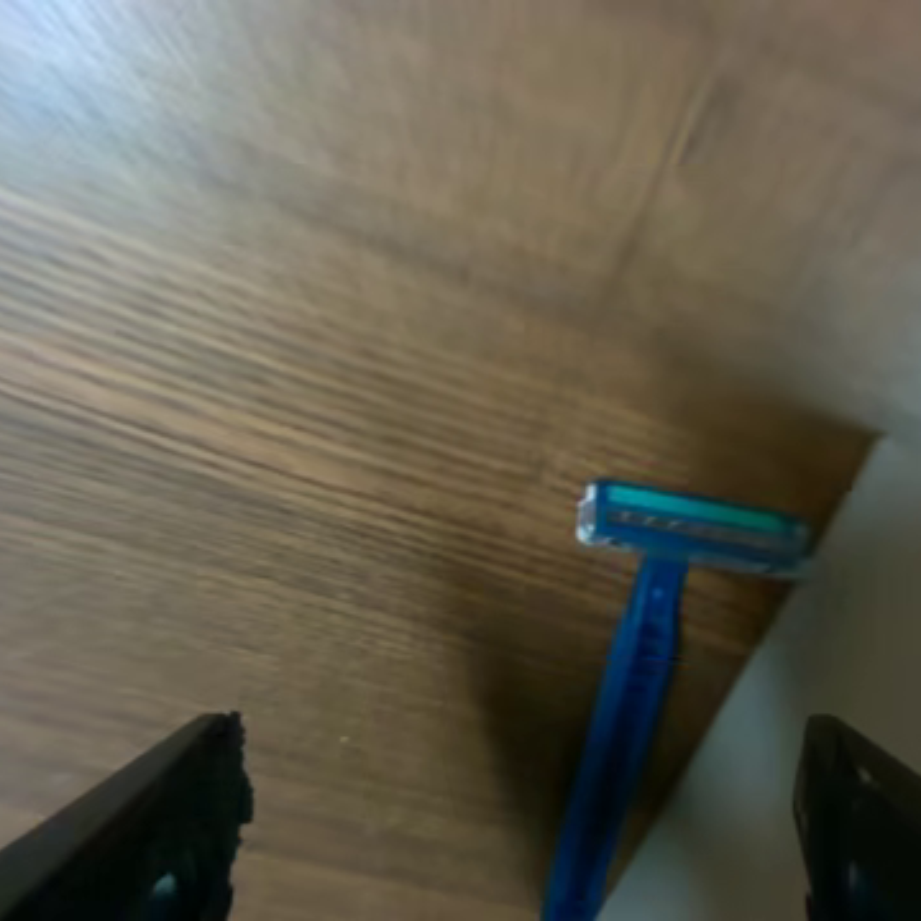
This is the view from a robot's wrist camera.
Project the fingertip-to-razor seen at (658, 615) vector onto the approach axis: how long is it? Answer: The remaining forward travel before the fingers are even with the razor seen at (658, 615) is 7.1 cm.
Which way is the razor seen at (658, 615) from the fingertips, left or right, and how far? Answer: The left/right gap between the gripper fingers and the razor seen at (658, 615) measures 2.8 cm to the right.
